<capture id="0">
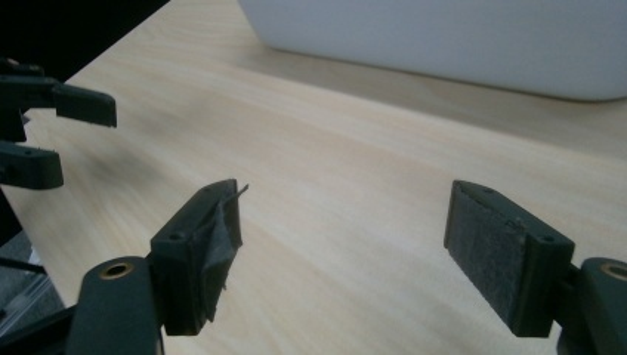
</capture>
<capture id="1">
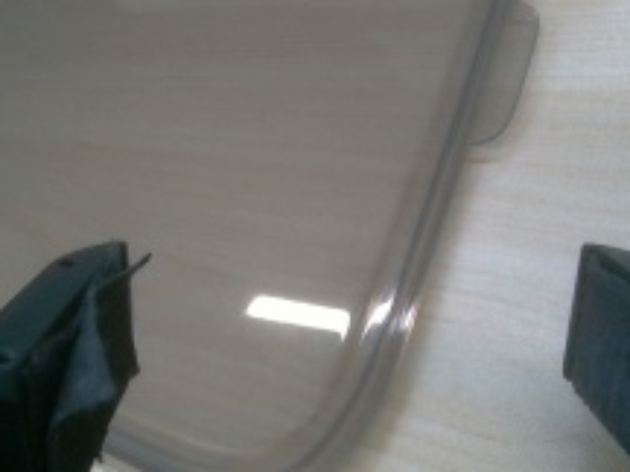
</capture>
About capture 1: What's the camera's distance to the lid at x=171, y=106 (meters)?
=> 0.225 m.
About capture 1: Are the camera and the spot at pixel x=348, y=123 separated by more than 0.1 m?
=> Yes.
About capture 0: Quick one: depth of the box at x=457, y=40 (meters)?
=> It's about 0.189 m away.
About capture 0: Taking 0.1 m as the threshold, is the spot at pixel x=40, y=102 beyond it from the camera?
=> Yes.
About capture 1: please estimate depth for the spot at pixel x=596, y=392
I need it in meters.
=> Approximately 0.091 m.
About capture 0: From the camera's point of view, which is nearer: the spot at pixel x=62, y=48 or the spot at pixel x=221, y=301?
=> The spot at pixel x=221, y=301 is nearer.
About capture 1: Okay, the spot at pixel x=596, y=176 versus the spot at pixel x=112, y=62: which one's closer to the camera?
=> The spot at pixel x=596, y=176 is in front.
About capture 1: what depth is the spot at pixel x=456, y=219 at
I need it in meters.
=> That's 0.156 m.
